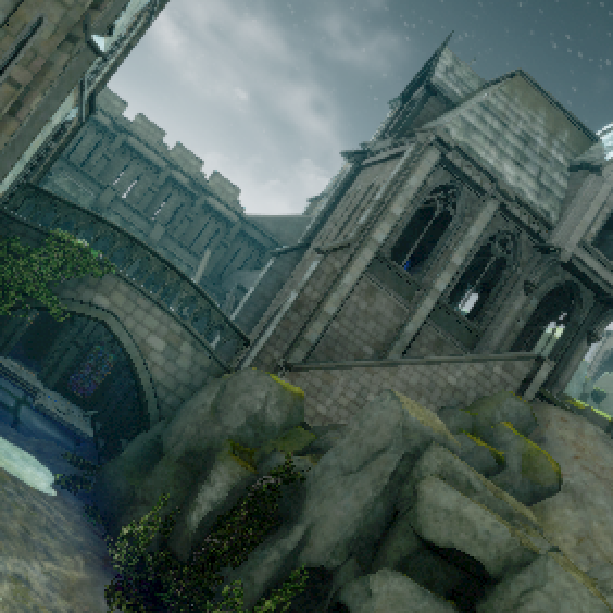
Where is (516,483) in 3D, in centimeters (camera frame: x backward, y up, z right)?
(-2283, -546, 644)

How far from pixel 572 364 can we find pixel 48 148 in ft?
75.1

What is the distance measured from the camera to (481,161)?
29.1 meters

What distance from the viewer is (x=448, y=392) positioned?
26.5 meters

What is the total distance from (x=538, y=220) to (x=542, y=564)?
17.9m

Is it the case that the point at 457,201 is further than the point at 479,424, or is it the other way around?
the point at 457,201

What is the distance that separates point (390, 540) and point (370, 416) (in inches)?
136

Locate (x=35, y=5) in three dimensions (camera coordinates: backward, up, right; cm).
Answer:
(-1750, 803, -722)

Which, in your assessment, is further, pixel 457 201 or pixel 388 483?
pixel 457 201

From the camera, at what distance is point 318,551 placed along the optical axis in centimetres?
1755

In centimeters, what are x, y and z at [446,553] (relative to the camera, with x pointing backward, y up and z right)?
(-1578, -530, 296)

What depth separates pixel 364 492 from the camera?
17.7m

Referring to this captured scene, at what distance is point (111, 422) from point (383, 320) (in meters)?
13.7

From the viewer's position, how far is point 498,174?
29.4 metres

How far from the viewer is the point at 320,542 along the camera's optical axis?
57.9 ft

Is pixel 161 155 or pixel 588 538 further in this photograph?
pixel 161 155

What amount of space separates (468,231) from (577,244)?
4.66m

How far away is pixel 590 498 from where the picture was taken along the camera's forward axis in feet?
75.2

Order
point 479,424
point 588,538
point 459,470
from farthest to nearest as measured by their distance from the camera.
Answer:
point 479,424, point 588,538, point 459,470

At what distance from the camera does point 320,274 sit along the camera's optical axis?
89.0 feet

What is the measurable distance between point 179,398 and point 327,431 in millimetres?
5028

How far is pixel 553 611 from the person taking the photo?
48.5ft

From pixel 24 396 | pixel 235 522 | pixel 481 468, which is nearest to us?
pixel 235 522
